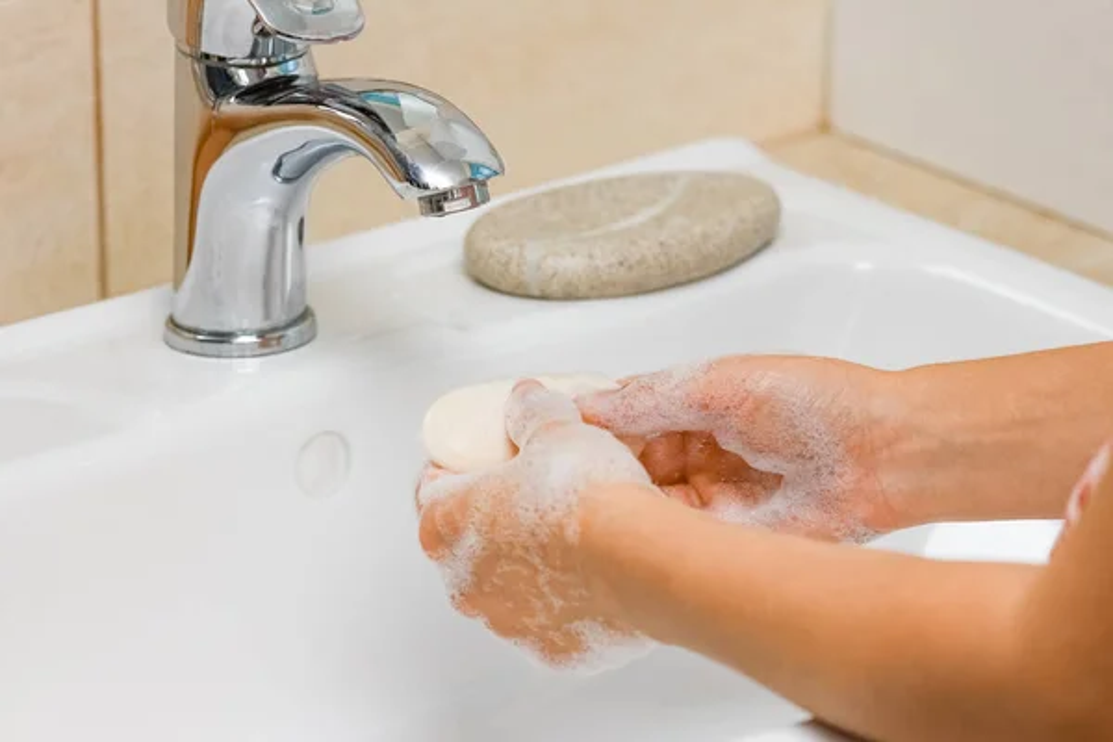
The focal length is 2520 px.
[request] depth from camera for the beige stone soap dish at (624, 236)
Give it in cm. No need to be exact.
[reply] Approximately 98 cm.
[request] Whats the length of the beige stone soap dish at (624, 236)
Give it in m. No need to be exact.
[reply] Approximately 0.13 m.
